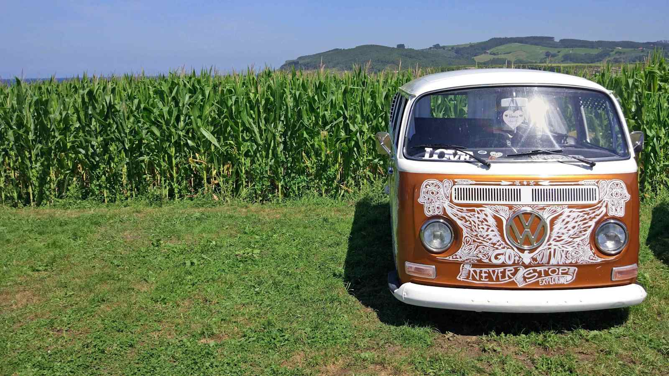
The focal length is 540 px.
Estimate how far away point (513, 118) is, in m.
4.59
